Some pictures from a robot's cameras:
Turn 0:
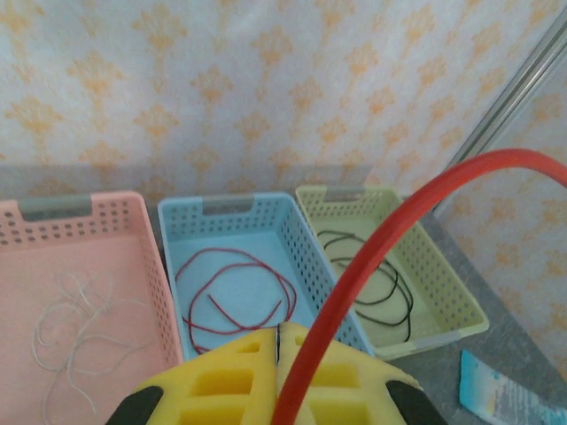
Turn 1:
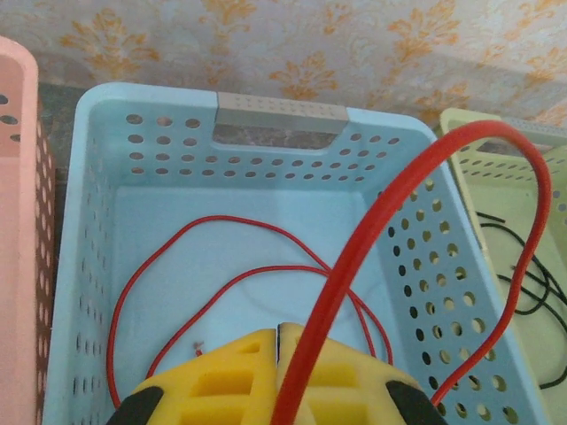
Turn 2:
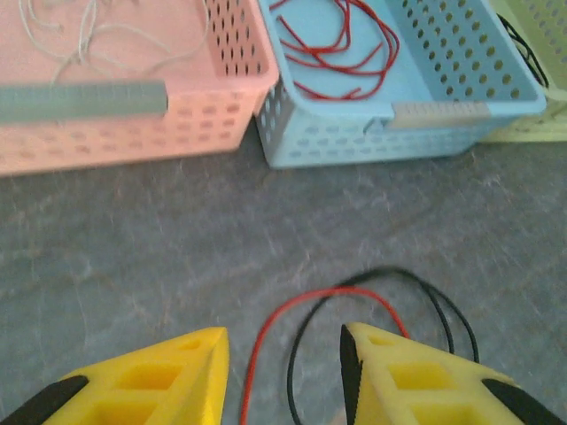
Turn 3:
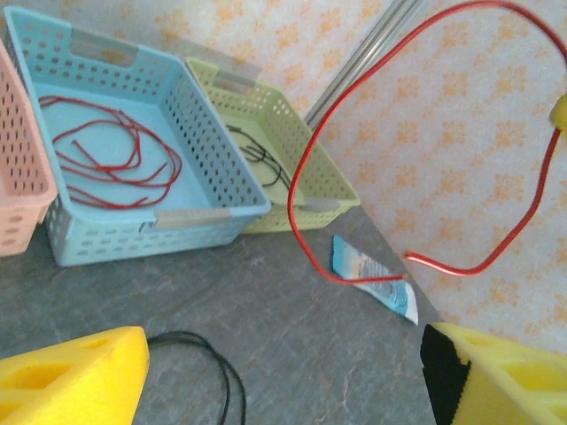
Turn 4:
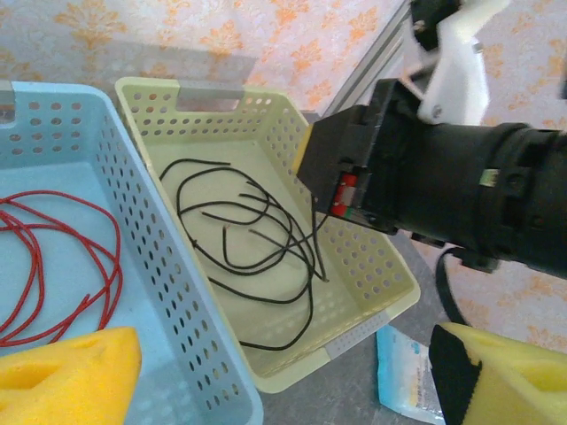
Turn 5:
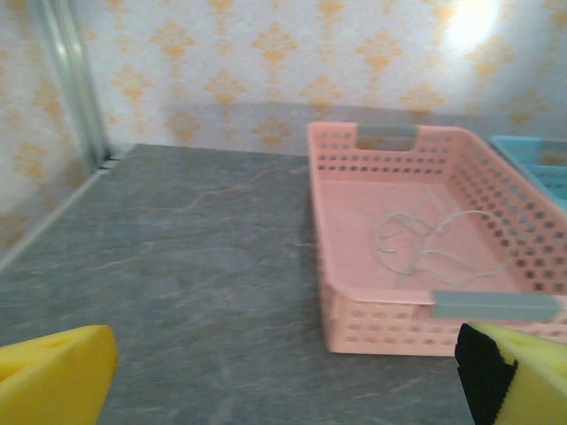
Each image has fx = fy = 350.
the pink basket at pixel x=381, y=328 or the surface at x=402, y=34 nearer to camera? The pink basket at pixel x=381, y=328.
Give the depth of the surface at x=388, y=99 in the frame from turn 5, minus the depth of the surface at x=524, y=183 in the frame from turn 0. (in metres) -0.162 metres.
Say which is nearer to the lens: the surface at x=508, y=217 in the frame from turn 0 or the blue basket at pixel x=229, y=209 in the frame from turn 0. The blue basket at pixel x=229, y=209 in the frame from turn 0.
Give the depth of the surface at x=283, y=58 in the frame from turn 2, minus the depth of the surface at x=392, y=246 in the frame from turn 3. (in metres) -0.563 metres.
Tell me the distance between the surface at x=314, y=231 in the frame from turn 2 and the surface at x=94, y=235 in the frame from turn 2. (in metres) Roughly 0.147 metres.
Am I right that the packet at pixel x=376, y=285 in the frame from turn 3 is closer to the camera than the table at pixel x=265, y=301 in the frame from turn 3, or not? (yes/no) No.
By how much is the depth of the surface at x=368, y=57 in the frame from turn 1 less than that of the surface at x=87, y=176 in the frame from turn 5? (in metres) 0.301 metres.
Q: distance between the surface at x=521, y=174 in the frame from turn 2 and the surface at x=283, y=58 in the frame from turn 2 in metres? Roughly 0.289 metres.
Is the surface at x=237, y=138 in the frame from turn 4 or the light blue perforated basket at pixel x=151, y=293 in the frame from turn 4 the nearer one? The light blue perforated basket at pixel x=151, y=293 in the frame from turn 4.
